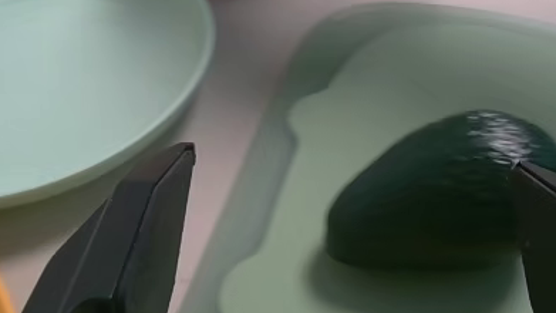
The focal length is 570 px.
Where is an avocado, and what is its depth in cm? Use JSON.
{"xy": [448, 191], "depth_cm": 19.8}
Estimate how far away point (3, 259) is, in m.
0.233
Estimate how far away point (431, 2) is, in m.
0.366
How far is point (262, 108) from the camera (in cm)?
29.7
